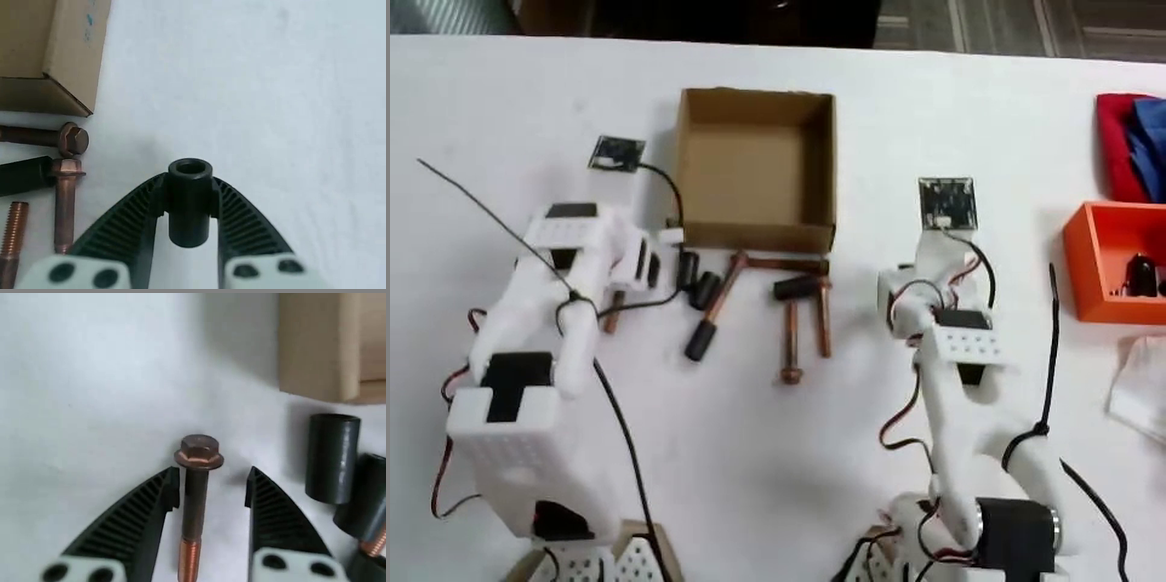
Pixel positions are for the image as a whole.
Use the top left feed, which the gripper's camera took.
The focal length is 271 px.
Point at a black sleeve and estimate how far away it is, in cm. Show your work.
Position in the image: (189, 214)
Edge pixels: (189, 247), (191, 158)
Apparent span = √((191 - 189)² + (247 - 158)²) = 89 px
Real span ≈ 4.2 cm
Distance from the camera = focal length × real span / apparent span = 271 × 4.2 / 89 = 12.8 cm
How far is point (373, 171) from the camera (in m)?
0.16
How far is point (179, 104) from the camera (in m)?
0.17
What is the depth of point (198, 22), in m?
0.18
